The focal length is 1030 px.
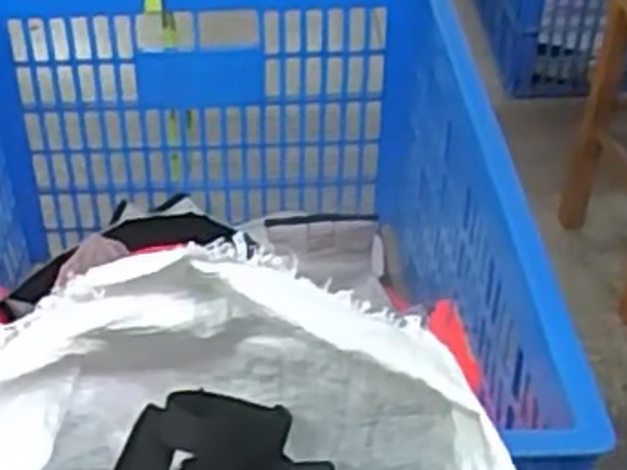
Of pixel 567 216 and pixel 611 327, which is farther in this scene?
pixel 567 216

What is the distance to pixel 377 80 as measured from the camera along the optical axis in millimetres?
1382

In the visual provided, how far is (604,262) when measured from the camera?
1.694 metres

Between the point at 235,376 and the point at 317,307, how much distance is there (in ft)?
0.355

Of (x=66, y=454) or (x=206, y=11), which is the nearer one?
(x=66, y=454)

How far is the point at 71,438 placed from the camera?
68.3 cm

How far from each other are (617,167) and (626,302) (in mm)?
260

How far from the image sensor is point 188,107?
1.386m

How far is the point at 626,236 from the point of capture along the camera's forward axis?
1.756m

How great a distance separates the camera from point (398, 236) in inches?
56.48

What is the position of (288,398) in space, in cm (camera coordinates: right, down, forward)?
(-1.7, 10.9, 68.4)

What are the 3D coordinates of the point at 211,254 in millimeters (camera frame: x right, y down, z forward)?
(-61, 12, 613)

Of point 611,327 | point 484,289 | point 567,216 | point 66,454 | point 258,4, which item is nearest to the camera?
point 66,454

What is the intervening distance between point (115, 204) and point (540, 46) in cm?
101.3

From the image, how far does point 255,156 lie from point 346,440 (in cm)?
80.9

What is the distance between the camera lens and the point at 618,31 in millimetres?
1629

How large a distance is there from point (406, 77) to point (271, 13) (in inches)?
7.97

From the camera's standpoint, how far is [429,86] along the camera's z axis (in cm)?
138.7

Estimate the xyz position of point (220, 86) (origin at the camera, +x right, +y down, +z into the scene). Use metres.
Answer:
(-0.124, -0.197, 1.363)

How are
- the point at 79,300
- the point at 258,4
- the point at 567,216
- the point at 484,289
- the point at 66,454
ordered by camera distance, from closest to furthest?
the point at 79,300
the point at 66,454
the point at 484,289
the point at 258,4
the point at 567,216

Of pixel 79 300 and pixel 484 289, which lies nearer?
pixel 79 300

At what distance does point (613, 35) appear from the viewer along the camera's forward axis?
1.637 metres

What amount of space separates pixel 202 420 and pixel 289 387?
0.216 ft
